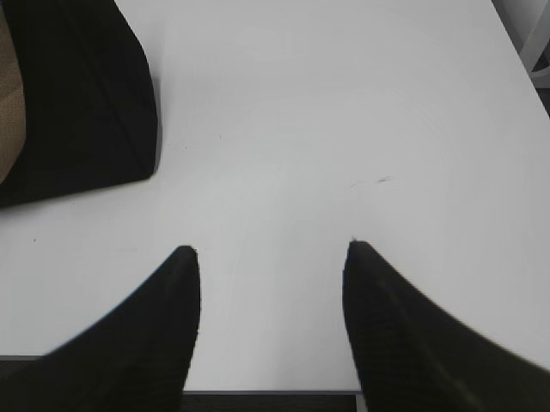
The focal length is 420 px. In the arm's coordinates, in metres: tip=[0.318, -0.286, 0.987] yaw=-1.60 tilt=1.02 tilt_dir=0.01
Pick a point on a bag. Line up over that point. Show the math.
Bag: at (77, 102)
Where the gripper would land: (290, 392)
Offset right in the picture: about -0.149 m
Offset up in the picture: about 0.189 m
Picture right, in the arm's axes = (cos(yaw), sin(yaw)) = (cos(-1.60), sin(-1.60)) = (-0.029, -1.000)
Picture up, in the arm's axes = (-sin(yaw), cos(yaw)) = (1.000, -0.029)
Move = offset right * picture right + offset up * picture up = -0.149 * (-0.029, -1.000) + 0.189 * (1.000, -0.029) = (0.193, 0.144) m
Goal = tip + move = (0.318, -0.286) + (0.193, 0.144) = (0.511, -0.142) m
Length of the move = sqrt(0.193^2 + 0.144^2) = 0.241 m
Lined up before moving (within 0.02 m)? 0.241 >= 0.02, so no
